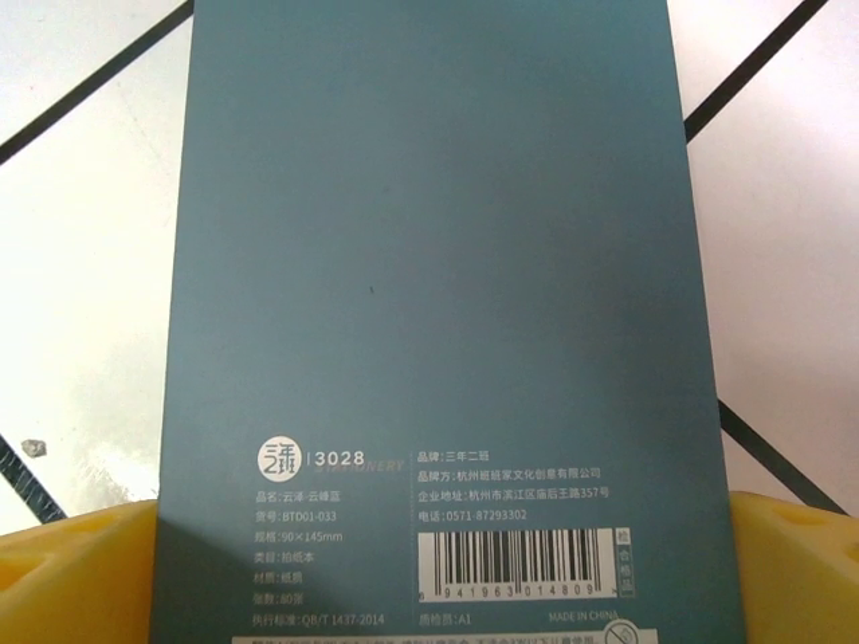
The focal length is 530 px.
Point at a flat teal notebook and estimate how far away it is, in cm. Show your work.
Pixel: (430, 269)
Edge pixels: (171, 322), (706, 322)
Apparent span = 706 − 171 = 535 px
Actual span ≈ 9.6 cm
Distance = focal length × actual span / apparent span = 530 × 9.6 / 535 = 9.5 cm
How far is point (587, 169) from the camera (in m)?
0.102
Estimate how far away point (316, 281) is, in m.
0.096
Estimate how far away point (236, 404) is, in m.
0.091
